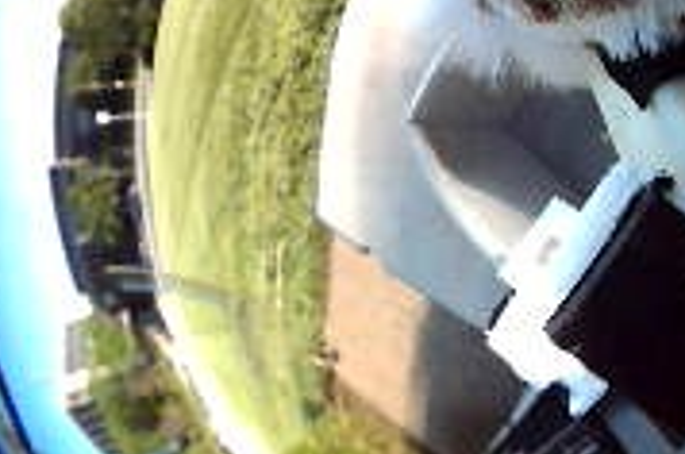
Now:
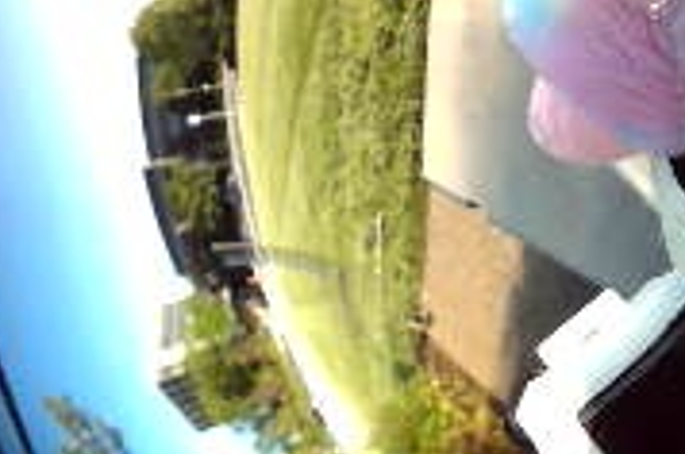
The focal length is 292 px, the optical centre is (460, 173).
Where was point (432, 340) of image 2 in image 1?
[340, 377]
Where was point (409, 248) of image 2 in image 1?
[311, 280]
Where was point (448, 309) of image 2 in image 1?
[354, 345]
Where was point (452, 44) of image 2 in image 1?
[354, 82]
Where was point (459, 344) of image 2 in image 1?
[368, 381]
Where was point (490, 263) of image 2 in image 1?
[395, 298]
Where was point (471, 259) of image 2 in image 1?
[376, 293]
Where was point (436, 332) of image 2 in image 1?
[344, 369]
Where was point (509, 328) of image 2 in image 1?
[417, 366]
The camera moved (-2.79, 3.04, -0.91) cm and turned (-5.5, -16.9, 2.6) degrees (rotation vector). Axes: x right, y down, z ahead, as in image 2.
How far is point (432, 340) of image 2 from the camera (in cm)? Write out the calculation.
Match in image 1: (340, 377)
Lens distortion: too large to triangulate
Estimated depth: about 187.6 cm
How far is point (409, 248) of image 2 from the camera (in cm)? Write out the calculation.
Match in image 1: (311, 280)
Lens distortion: too large to triangulate
Estimated depth: about 170.6 cm
